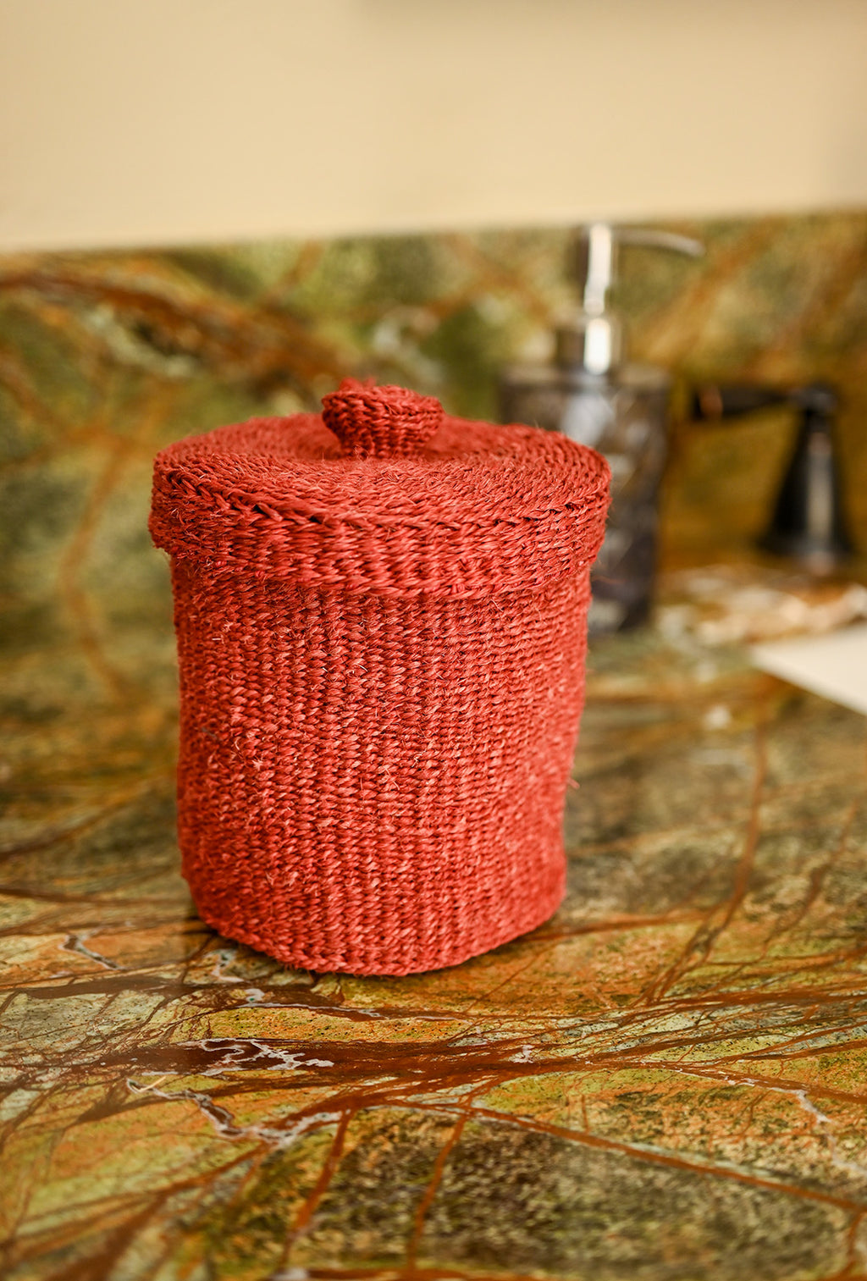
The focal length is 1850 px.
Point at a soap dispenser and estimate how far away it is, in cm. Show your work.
Pixel: (604, 419)
Edges: (589, 227), (624, 626)
Apparent size = √((624 - 589)² + (626 - 227)²) = 401 px
True size ≈ 17.5 cm
Distance = focal length × true size / apparent size = 1850 × 17.5 / 401 = 80.7 cm
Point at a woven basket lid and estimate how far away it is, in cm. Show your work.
Pixel: (384, 499)
Edges: (154, 492), (607, 504)
Apparent size = √((607 - 154)² + (504 - 492)²) = 453 px
True size ≈ 14.1 cm
Distance = focal length × true size / apparent size = 1850 × 14.1 / 453 = 57.6 cm
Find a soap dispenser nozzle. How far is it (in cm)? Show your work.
Pixel: (594, 284)
Edges: (571, 367), (634, 227)
Apparent size = √((634 - 571)² + (367 - 227)²) = 154 px
True size ≈ 6.7 cm
Distance = focal length × true size / apparent size = 1850 × 6.7 / 154 = 80.5 cm
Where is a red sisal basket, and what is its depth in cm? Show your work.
Pixel: (377, 676)
Edges: (372, 973), (387, 389)
Apparent size = √((387 - 372)² + (973 - 389)²) = 584 px
True size ≈ 18.5 cm
Distance = focal length × true size / apparent size = 1850 × 18.5 / 584 = 58.6 cm
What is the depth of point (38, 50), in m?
0.76
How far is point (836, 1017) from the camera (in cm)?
59.1
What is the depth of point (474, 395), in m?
0.88
